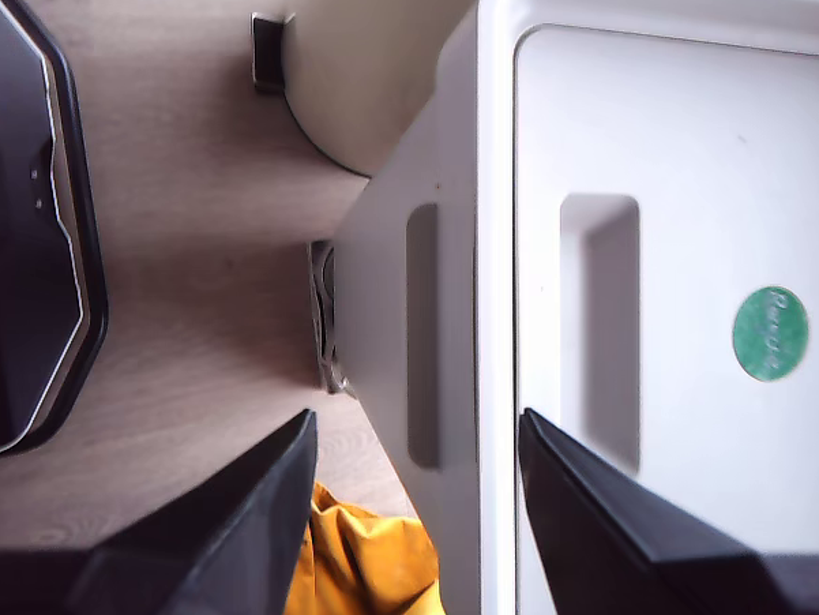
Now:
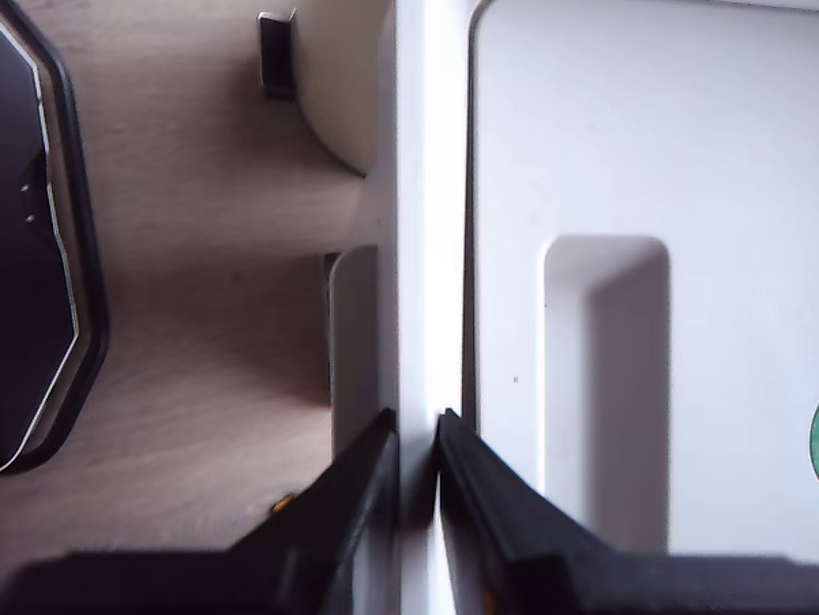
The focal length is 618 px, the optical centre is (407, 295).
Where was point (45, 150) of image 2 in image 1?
[52, 138]
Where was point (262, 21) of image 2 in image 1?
[255, 21]
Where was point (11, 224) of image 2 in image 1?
[20, 208]
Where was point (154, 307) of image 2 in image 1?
[149, 292]
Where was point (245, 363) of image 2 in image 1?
[237, 346]
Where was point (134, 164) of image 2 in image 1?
[130, 154]
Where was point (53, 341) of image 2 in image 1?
[56, 323]
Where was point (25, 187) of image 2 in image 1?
[34, 173]
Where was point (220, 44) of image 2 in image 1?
[213, 42]
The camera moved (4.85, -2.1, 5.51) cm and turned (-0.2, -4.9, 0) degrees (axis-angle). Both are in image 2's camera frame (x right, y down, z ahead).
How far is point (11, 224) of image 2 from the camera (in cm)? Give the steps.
Match in image 1: (20, 208)
Lens distortion: small
Without the rotation = (20, 208) rotated by (0.2, 4.9, 0) degrees = (90, 210)
Shift in x = 90 - 11 = 79 px
Pixels from centre = 90 - 407 = -317 px
Depth = (focal length × move right - pixels from centre × move ahead) / shift = (618 × 4.85 - (-317) × 5.51) / 79 = (2997.3 - (-1746.67)) / 79 = 4743.97 / 79 = 60.1 cm
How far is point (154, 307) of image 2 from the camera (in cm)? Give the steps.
Match in image 1: (149, 292)
Lens distortion: small
Without the rotation = (149, 292) rotated by (0.2, 4.9, 0) degrees = (209, 290)
Shift in x = 209 - 154 = 55 px
Pixels from centre = 209 - 407 = -198 px
Depth = (focal length × move right - pixels from centre × move ahead) / shift = (618 × 4.85 - (-198) × 5.51) / 55 = (2997.3 - (-1090.98)) / 55 = 4088.28 / 55 = 74.3 cm
